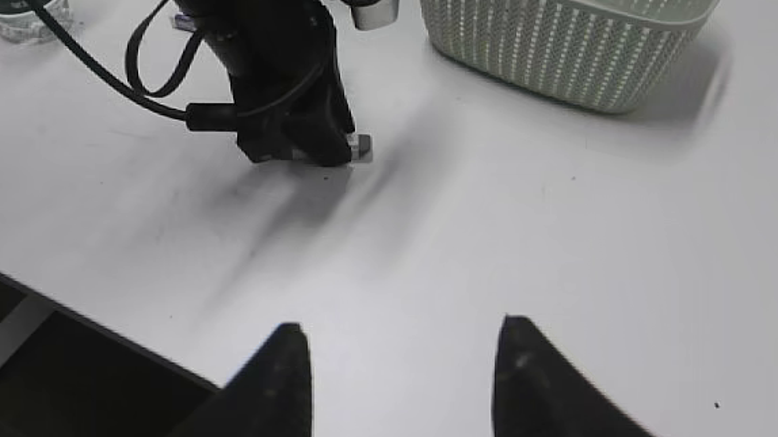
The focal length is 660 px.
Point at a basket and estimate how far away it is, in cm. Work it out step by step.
Position in the image: (580, 19)
Opposite edges: (426, 22), (704, 22)
Span in pixels = 704 - 426 = 278 px
Physical span: about 18.8 cm
Depth = focal length * physical span / span in pixels = 660 * 18.8 / 278 = 44.6 cm
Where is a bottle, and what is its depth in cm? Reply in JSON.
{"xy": [8, 12], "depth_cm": 47.4}
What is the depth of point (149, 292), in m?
0.381
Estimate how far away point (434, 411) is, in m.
0.344
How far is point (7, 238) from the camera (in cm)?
40.0
